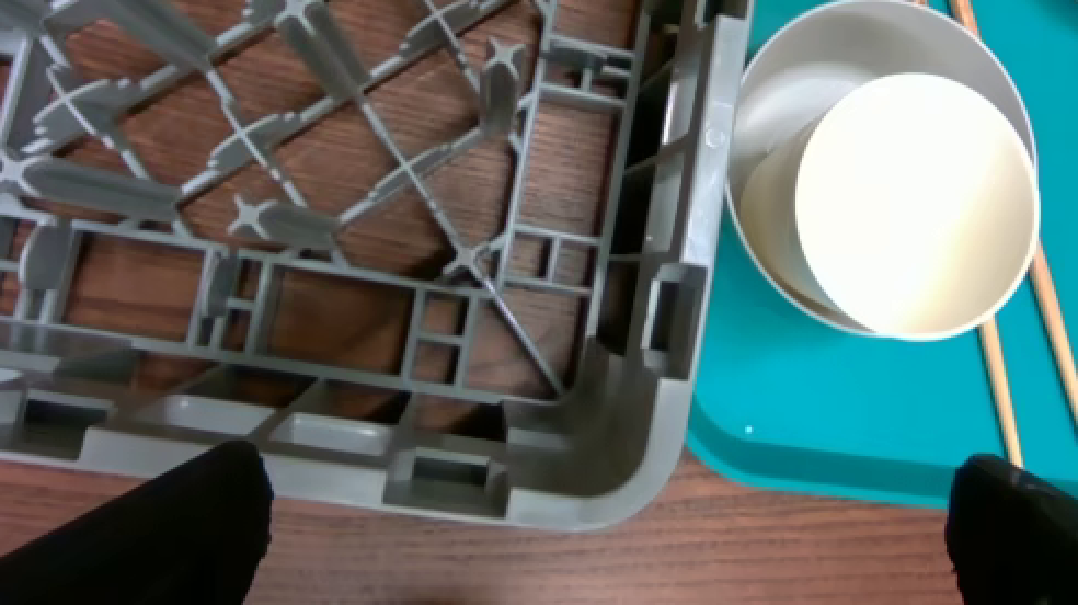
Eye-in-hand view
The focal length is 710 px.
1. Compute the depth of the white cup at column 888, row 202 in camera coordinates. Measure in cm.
20.5 centimeters
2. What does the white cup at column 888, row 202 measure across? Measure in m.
0.078 meters
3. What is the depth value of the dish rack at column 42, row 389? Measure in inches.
6.8 inches
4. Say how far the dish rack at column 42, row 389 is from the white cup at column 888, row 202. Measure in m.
0.227 meters
